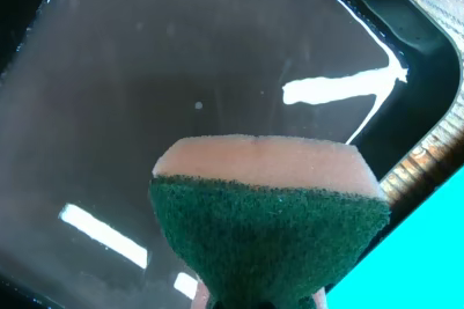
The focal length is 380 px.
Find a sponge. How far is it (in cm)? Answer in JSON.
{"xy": [270, 205], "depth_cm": 8.1}
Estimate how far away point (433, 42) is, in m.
0.164
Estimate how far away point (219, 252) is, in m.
0.083
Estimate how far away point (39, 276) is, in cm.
24.0
